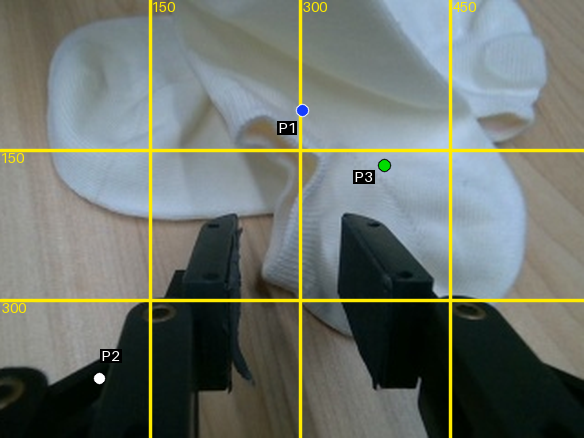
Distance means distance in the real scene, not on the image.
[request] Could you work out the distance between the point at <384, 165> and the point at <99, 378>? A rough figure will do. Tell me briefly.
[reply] Roughly 8 centimeters in a straight line.
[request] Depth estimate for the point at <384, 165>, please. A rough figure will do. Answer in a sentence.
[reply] That's 11 centimeters.
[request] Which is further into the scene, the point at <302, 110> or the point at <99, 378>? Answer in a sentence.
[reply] The point at <302, 110> is farther.
